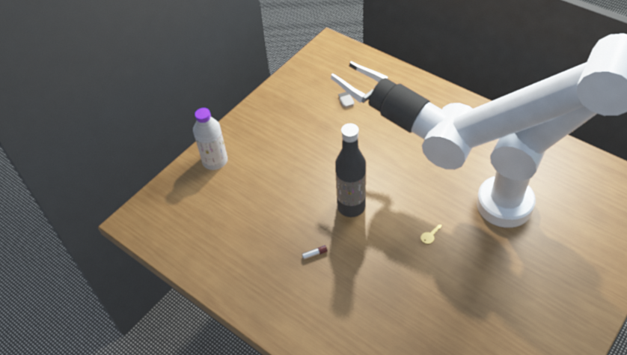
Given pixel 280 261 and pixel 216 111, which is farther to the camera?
pixel 216 111

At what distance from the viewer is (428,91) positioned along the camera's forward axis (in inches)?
61.76

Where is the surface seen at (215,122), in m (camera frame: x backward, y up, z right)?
(-1.383, 0.116, -0.206)

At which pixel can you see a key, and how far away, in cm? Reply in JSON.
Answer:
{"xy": [429, 236], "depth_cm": 130.7}

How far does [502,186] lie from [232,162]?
581 mm

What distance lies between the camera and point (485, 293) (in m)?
1.224

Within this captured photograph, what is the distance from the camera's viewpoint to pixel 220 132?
1396 millimetres

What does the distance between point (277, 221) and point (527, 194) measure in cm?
50.7

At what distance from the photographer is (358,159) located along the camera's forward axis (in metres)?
1.233

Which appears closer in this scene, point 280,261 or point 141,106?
point 280,261

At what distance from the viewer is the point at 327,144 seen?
148.2cm

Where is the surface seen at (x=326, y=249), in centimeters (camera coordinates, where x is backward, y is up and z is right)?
(-129.1, -14.0, 2.6)

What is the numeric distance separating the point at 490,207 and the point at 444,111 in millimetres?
224

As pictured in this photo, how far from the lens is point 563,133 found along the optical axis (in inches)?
43.25

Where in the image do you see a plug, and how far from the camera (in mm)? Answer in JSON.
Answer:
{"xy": [346, 99], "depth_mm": 1549}

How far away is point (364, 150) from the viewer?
1463mm

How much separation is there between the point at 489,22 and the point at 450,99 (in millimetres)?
245

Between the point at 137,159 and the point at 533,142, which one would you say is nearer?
the point at 533,142

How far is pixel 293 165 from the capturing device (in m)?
1.448

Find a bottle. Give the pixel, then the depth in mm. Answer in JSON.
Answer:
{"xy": [350, 174], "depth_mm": 1244}
